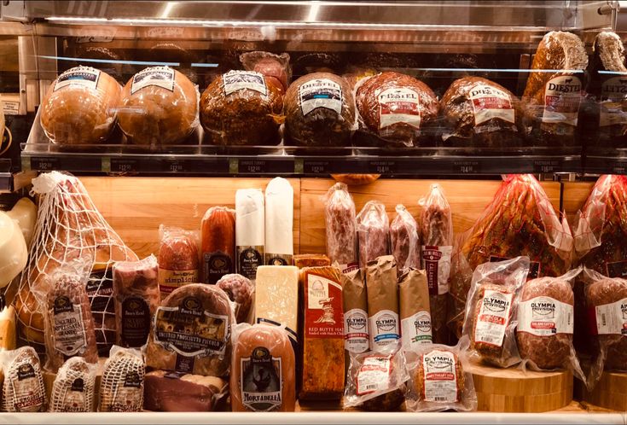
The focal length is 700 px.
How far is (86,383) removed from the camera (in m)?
2.00

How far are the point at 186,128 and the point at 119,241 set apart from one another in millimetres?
637

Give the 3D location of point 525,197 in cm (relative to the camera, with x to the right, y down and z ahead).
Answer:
(76, -5, 253)

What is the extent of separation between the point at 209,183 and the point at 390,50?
89 cm

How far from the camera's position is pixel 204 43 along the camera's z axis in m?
2.27

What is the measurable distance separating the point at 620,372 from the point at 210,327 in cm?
131

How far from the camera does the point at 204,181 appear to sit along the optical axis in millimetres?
2736

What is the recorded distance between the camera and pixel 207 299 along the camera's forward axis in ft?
6.98

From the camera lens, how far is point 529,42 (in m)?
2.30

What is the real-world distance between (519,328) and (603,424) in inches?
17.6

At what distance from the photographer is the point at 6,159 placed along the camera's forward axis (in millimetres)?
2080

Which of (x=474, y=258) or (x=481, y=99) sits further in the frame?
(x=474, y=258)

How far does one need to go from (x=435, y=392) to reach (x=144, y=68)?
1.32m

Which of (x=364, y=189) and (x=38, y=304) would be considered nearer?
(x=38, y=304)

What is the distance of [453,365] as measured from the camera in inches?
83.7

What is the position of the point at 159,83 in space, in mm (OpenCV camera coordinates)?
(-454, -380, 2062)

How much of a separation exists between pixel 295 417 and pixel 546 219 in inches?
47.3

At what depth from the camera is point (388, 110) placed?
6.81 ft

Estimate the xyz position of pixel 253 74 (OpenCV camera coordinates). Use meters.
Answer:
(-0.18, -0.42, 2.14)

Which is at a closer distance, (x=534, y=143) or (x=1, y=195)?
(x=534, y=143)

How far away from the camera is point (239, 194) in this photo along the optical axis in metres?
2.53
